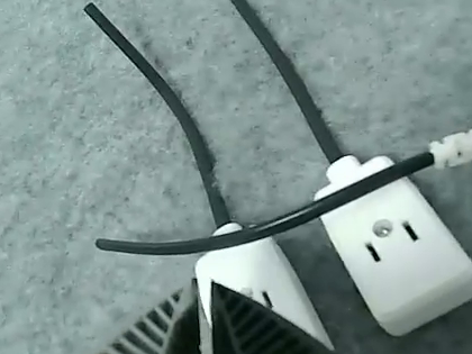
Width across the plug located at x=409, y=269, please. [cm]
About 3.0 cm.

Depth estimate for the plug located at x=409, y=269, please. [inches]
The depth is 5.6 in.

